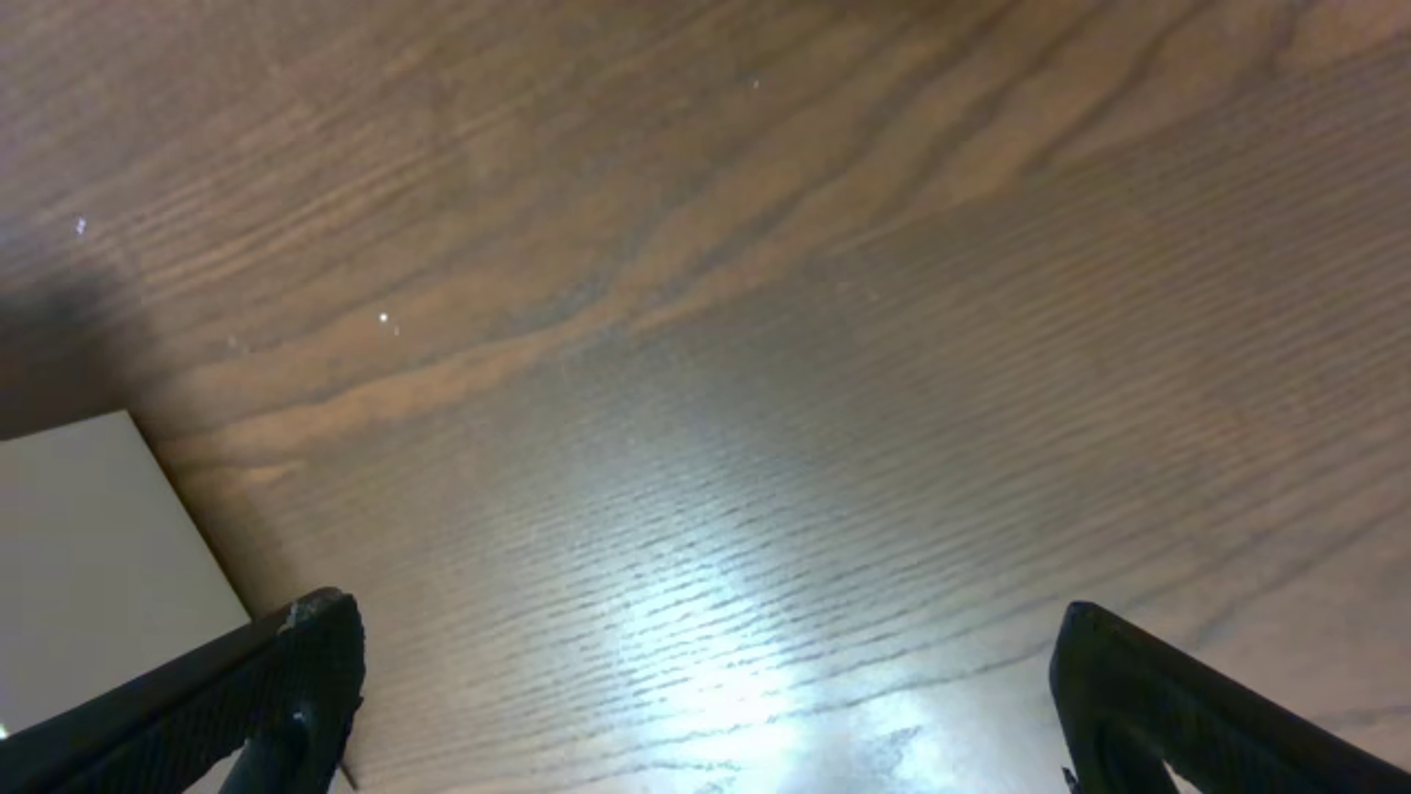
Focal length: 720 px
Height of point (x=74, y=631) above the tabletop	59 millimeters
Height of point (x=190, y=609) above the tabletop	23 millimeters
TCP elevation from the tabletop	165 millimeters
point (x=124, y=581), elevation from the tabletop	37 millimeters
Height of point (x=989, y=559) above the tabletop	0 millimeters
